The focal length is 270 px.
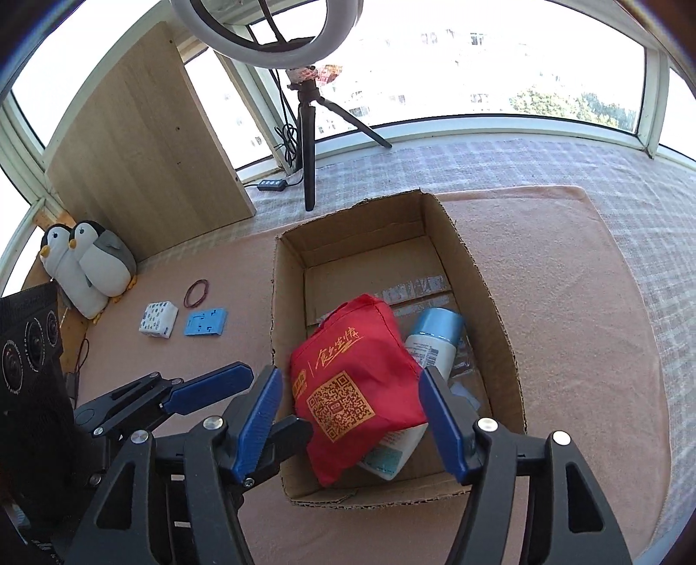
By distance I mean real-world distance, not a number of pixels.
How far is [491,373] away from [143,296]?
0.598m

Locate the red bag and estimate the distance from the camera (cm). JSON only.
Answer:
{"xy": [355, 386], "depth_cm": 16.6}

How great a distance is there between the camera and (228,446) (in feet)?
0.219

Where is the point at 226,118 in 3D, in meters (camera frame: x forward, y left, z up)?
(0.402, 0.244, 0.365)

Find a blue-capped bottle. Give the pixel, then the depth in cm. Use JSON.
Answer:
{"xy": [435, 338], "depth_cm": 20.4}

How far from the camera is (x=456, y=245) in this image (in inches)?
8.50

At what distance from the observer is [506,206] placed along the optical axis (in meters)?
0.287

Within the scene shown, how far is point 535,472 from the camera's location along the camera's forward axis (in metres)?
0.057

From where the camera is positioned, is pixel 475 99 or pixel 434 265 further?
pixel 475 99

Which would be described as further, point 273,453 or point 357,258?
point 357,258

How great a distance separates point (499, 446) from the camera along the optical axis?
6.1 cm

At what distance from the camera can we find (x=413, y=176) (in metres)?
0.365

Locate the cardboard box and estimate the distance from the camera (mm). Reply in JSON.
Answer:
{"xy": [475, 308], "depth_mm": 203}

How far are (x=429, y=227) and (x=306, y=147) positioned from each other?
0.692 ft

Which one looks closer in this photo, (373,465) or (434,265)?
(373,465)

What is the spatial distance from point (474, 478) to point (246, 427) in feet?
0.233

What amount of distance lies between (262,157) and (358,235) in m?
0.366

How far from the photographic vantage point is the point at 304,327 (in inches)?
10.87

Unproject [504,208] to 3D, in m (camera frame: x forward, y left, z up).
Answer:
(0.287, -0.198, 0.119)

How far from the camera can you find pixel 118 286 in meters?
0.450
